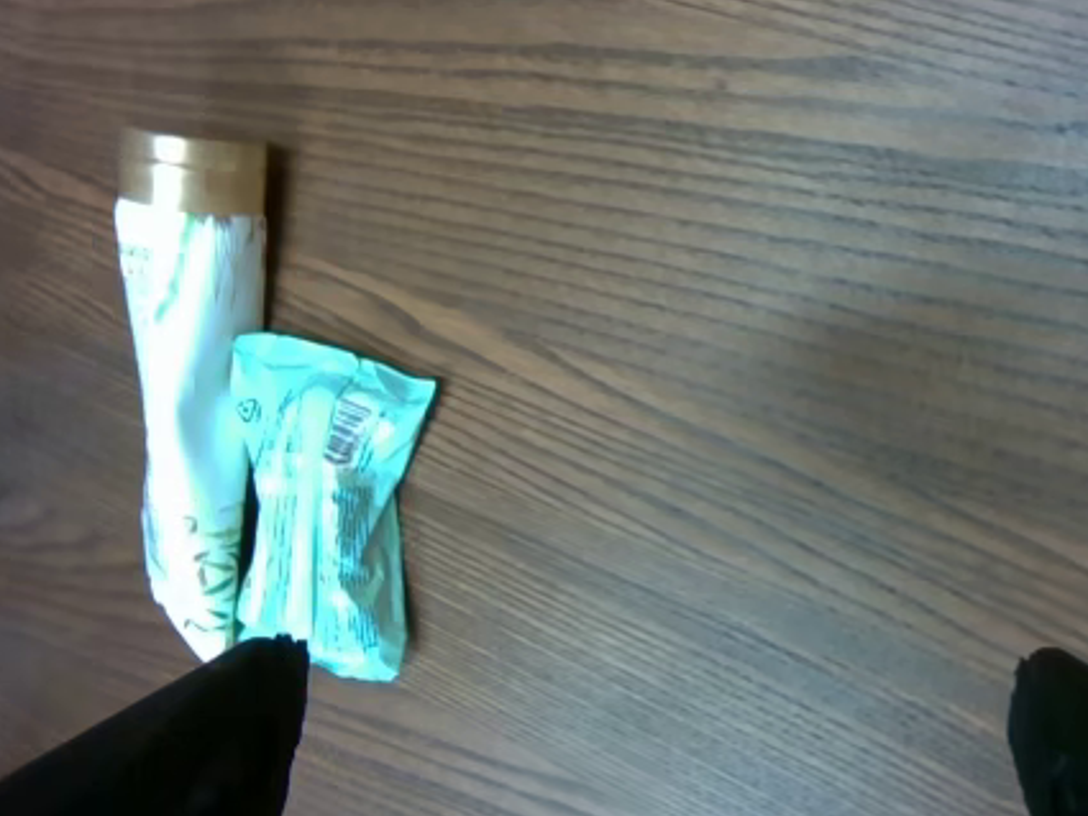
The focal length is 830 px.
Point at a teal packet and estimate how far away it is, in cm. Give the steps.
Location: (334, 410)
Opposite edges: (303, 637), (336, 349)
Apparent span = sqrt((336 - 303)^2 + (637 - 349)^2) = 290 px
Real span ≈ 11.0 cm
Depth = focal length * real span / apparent span = 830 * 11.0 / 290 = 31.5 cm
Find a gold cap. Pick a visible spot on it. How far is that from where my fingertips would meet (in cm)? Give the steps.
Where the fingertips would meet: pixel (656, 687), depth ≈ 9.5 cm
Gold cap: pixel (190, 172), depth ≈ 28.5 cm
Ahead = object depth - fingertip depth = 28.5 - 9.5 = 19.0 cm
Right of the fingertips ≈ -16.1 cm
Down from the fingertips ≈ -10.7 cm
Straight-line distance = sqrt(ahead^2 + right^2 + down^2) = sqrt(19.0^2 + (-16.1)^2 + (-10.7)^2) = 27.1 cm
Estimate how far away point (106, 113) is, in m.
0.344
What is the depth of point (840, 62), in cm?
25.2
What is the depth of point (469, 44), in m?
0.288
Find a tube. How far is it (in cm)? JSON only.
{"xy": [190, 223], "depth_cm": 28.7}
